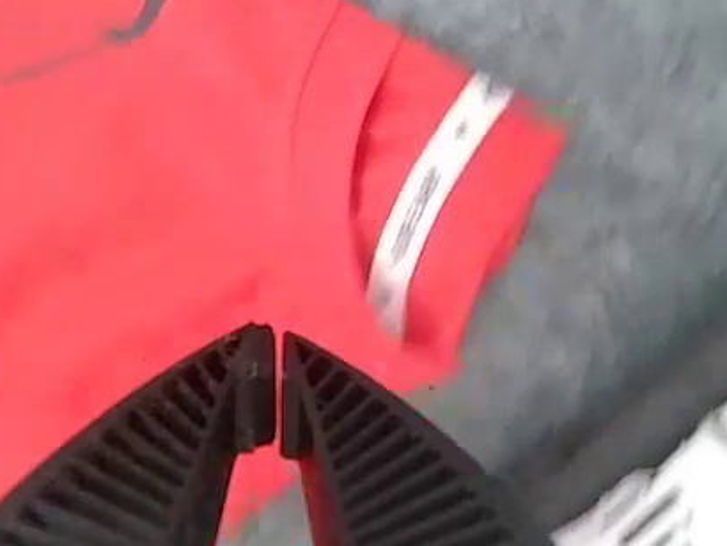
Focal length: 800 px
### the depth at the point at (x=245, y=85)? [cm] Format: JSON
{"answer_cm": 18.6}

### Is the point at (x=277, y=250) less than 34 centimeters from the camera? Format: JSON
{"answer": true}

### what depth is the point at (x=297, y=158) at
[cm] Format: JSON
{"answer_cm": 19.0}

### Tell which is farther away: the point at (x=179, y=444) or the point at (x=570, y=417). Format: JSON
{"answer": "point at (x=570, y=417)"}

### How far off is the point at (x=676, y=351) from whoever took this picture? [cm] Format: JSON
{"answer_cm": 23.1}

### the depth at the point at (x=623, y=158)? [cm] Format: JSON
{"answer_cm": 21.0}

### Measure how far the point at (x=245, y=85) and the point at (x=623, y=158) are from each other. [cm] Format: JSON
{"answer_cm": 10.0}

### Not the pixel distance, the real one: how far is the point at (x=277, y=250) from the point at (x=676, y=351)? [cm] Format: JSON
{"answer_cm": 11.7}

